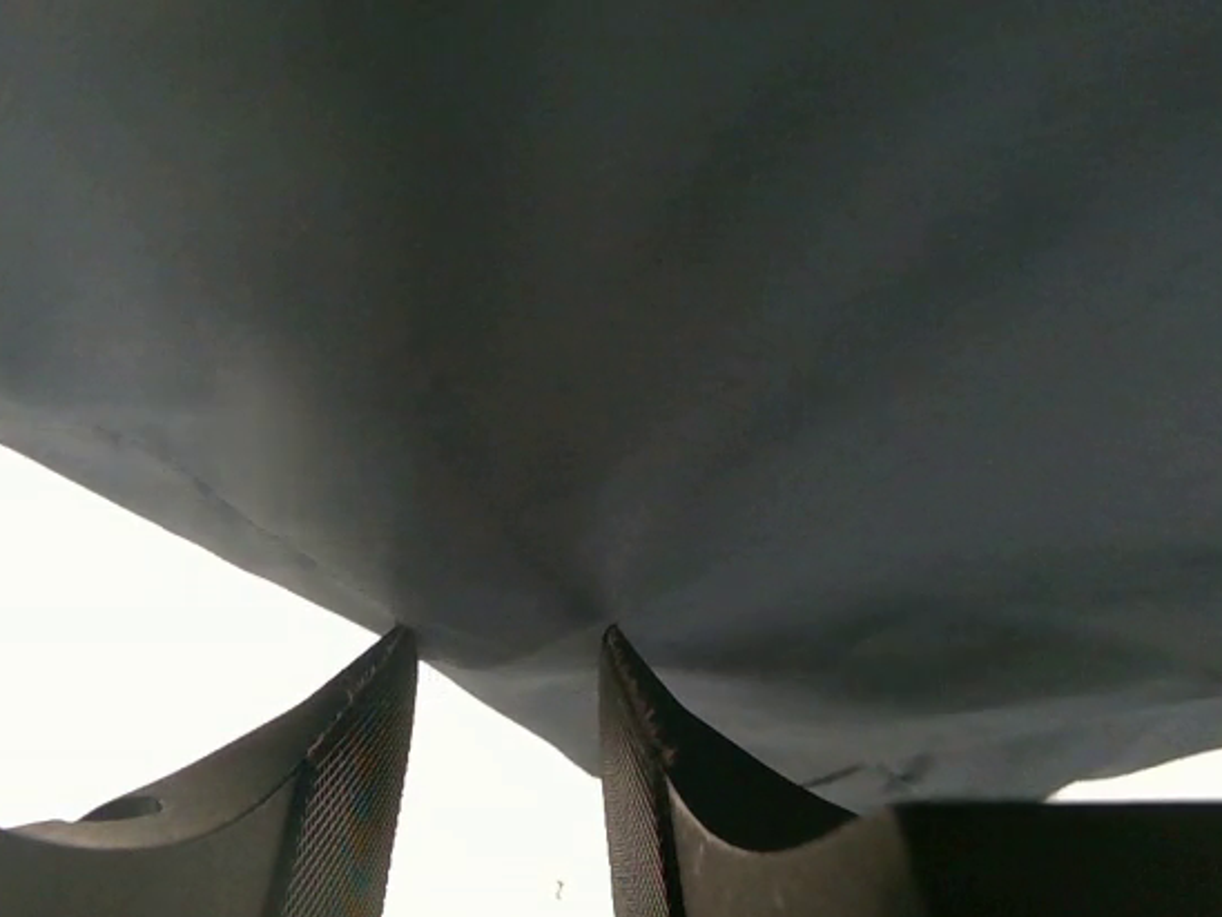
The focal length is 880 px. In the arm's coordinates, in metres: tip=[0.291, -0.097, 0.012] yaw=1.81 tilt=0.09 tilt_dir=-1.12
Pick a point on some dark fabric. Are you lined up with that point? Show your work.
Dark fabric: pixel (792, 340)
Spot straight below the gripper: (504, 623)
Error right in the image: about 0.034 m
Error up in the image: about 0.065 m
Image right, in the arm's axes = (cos(yaw), sin(yaw)) = (cos(1.81), sin(1.81)) = (-0.237, 0.972)
Image up, in the arm's axes = (-sin(yaw), cos(yaw)) = (-0.972, -0.237)
Move = error right * image right + error up * image up = 0.034 * (-0.237, 0.972) + 0.065 * (-0.972, -0.237) = (-0.071, 0.018) m
Target = tip + move = (0.291, -0.097) + (-0.071, 0.018) = (0.220, -0.079) m
Distance to move = sqrt((-0.071)^2 + 0.018^2) = 0.073 m
Lined up (within 0.02 m)? 0.073 >= 0.02, so no
